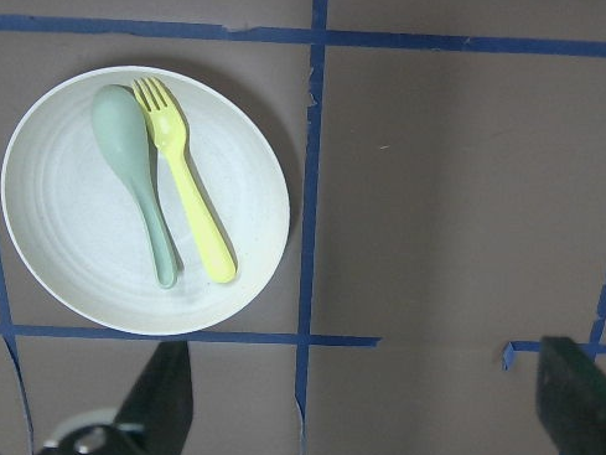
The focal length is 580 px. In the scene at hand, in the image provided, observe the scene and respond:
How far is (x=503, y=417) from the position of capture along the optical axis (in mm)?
504

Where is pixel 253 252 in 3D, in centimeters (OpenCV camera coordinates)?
(-3.7, 1.9, 43.8)

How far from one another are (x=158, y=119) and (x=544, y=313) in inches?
13.09

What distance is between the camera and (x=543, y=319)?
1.525 ft

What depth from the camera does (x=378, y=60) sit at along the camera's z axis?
0.389 meters

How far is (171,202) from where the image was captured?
432mm

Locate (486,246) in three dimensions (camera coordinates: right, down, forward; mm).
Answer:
(140, 14, 440)

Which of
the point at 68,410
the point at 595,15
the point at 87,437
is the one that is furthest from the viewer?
the point at 68,410

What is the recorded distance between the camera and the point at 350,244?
0.444 m

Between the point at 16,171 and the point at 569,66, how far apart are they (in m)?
0.385

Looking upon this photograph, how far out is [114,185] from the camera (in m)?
0.429

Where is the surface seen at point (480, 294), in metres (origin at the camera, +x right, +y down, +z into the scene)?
(0.140, 0.053, 0.457)

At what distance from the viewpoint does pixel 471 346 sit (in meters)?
0.476

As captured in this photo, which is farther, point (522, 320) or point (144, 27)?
point (522, 320)

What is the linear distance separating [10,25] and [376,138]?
257 millimetres

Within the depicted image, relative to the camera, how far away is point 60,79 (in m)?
0.401

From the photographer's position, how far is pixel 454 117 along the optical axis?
0.403 m

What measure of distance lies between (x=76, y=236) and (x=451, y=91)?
11.57 inches

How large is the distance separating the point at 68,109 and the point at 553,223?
36.0 centimetres

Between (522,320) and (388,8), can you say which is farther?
(522,320)

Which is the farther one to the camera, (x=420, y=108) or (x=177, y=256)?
(x=177, y=256)

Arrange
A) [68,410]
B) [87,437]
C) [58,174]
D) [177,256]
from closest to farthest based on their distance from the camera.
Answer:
[87,437] → [58,174] → [177,256] → [68,410]

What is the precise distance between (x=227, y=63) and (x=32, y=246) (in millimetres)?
192
